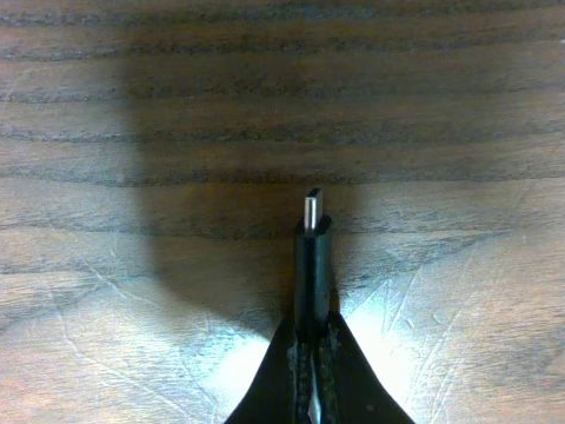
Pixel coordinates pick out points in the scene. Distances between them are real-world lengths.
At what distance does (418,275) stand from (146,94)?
71 millimetres

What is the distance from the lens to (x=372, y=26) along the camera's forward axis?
0.067 metres

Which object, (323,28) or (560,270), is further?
(560,270)

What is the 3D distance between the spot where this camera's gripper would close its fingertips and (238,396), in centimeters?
2.6

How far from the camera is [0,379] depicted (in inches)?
4.03

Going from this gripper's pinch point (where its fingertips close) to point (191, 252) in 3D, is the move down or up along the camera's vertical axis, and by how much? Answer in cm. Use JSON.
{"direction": "up", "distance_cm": 2.5}

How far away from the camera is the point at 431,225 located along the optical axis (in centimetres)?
8.4

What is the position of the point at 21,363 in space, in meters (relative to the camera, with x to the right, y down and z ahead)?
(-0.066, 0.039, 0.100)

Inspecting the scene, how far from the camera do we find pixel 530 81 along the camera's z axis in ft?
0.232

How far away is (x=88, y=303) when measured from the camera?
92mm

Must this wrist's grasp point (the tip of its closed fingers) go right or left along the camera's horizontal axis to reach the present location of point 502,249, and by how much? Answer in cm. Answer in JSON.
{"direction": "right", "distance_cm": 4.7}

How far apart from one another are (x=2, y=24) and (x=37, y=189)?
0.100ft

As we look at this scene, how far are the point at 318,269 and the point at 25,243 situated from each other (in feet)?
0.211

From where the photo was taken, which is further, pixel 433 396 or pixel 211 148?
pixel 433 396

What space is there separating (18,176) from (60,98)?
19mm

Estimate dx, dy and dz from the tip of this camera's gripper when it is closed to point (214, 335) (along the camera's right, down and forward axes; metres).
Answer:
(-0.021, -0.004, 0.002)

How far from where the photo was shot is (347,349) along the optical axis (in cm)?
7.8

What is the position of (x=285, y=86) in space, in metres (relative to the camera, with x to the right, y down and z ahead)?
(0.001, -0.024, 0.072)

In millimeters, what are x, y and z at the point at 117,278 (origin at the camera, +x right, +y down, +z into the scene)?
(-38, 15, 90)

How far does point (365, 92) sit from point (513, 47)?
29 mm

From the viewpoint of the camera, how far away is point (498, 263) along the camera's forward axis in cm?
8.8

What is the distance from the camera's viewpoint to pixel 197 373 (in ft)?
0.335

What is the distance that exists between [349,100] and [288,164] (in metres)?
0.017

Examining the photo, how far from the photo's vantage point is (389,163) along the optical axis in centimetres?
7.8
